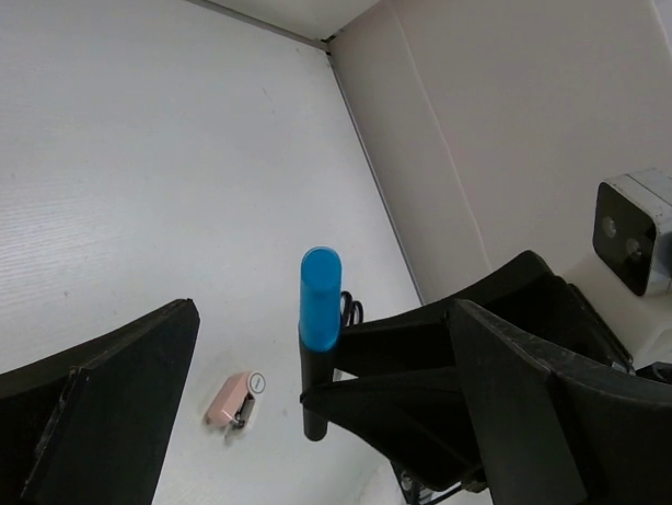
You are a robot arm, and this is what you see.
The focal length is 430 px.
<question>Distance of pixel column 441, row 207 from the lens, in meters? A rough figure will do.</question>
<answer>The depth is 0.90m.</answer>
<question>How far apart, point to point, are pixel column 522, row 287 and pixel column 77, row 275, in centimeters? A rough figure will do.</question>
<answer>It comes to 34cm.</answer>
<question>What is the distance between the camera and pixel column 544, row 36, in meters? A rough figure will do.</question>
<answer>The depth is 0.74m.</answer>
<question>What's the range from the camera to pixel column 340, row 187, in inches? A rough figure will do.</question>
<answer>Looks like 30in.</answer>
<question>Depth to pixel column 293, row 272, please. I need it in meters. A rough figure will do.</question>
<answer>Estimated at 0.59m.</answer>
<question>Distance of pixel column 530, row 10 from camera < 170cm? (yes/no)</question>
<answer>yes</answer>
